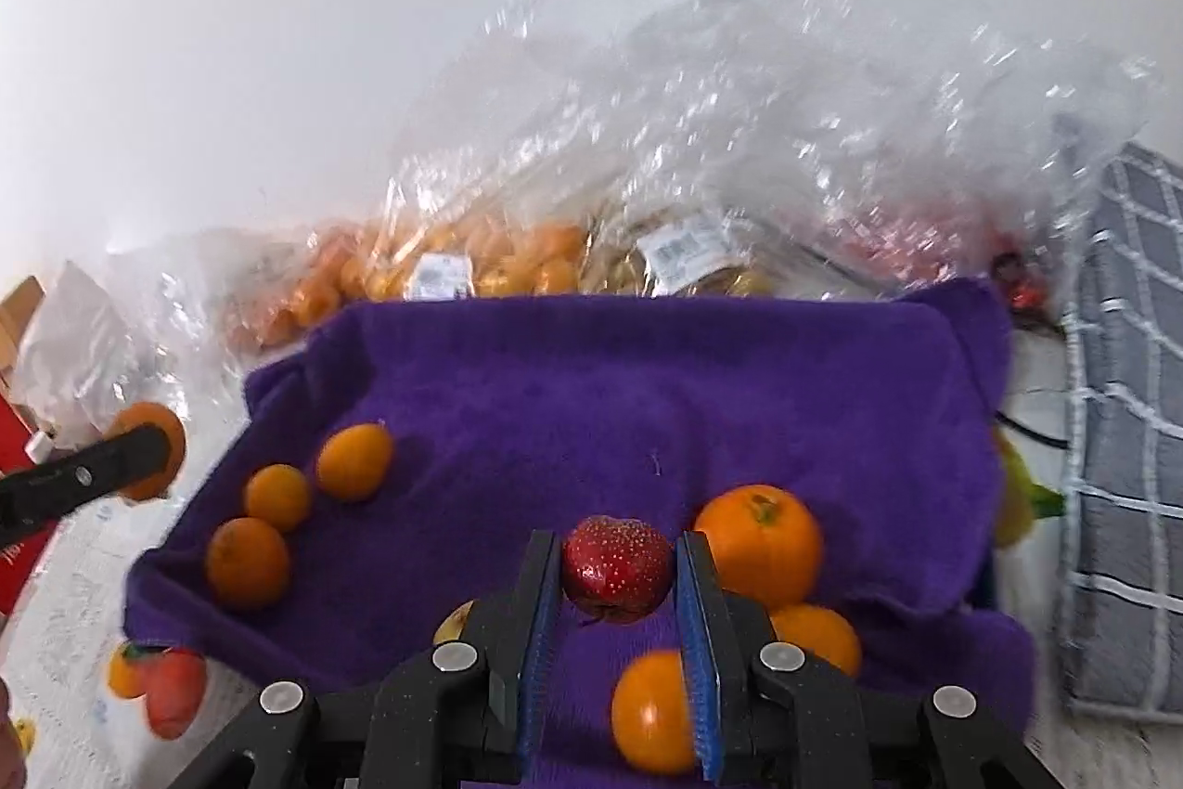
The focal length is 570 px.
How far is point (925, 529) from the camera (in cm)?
17.2
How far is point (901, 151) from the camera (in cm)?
24.0
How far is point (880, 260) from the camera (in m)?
0.26
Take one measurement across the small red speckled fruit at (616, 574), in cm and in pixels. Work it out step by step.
Real size ≈ 2.2 cm
Edges: (611, 622), (622, 519)
Size in the image = √((622 − 611)² + (622 − 519)²) = 104 px
